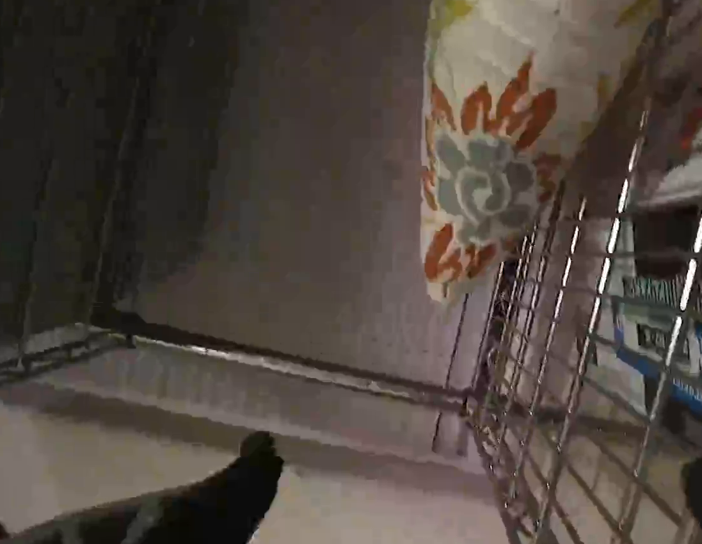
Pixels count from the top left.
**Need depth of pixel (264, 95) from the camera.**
652 millimeters.

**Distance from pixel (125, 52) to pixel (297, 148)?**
180 millimeters.

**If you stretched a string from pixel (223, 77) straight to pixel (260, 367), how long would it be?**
294 millimeters.

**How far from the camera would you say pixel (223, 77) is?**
656 millimeters.

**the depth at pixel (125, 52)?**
540 millimeters.

